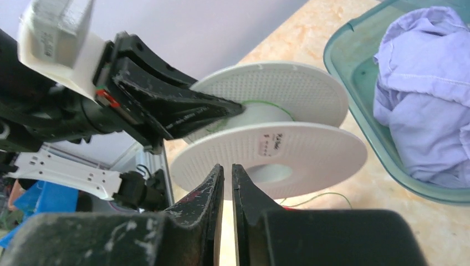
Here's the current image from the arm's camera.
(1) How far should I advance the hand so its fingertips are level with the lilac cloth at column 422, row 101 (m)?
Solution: 0.175 m.
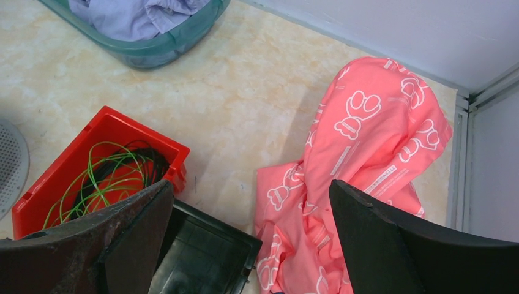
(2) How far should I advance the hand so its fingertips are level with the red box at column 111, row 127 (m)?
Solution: 0.151 m.
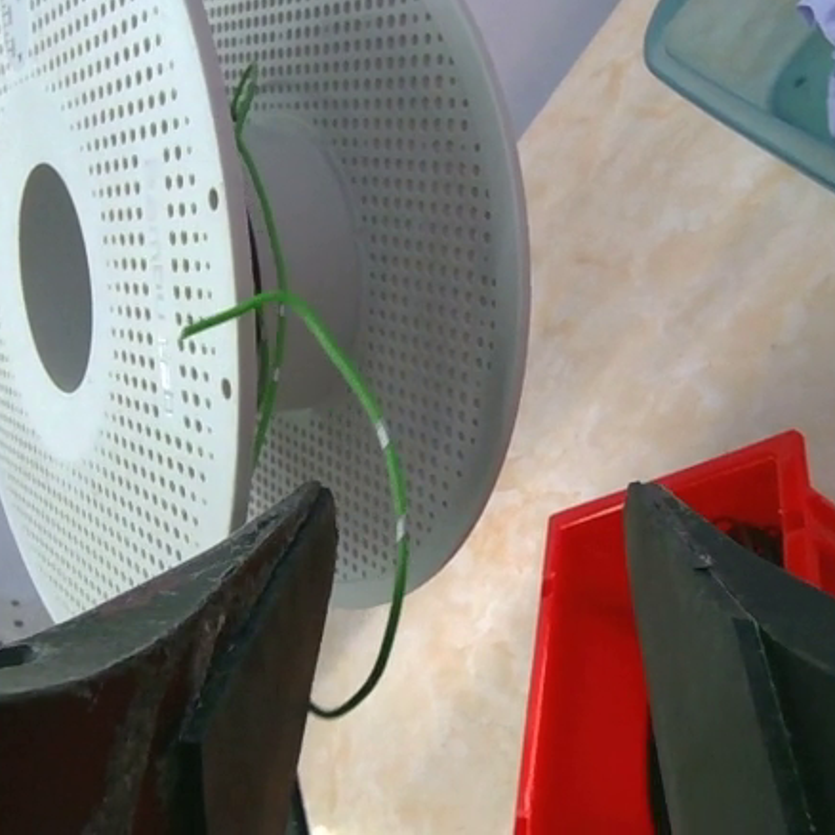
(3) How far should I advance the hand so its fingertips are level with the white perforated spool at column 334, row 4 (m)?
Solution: 0.121 m.
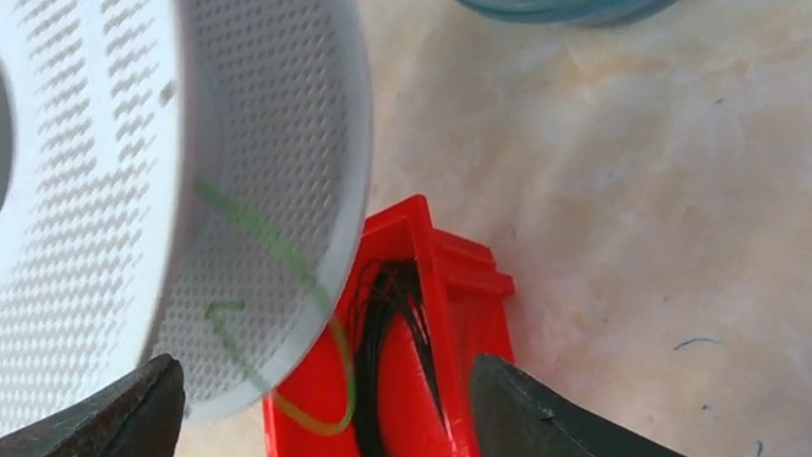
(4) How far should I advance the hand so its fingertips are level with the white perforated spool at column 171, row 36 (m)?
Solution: 0.032 m.
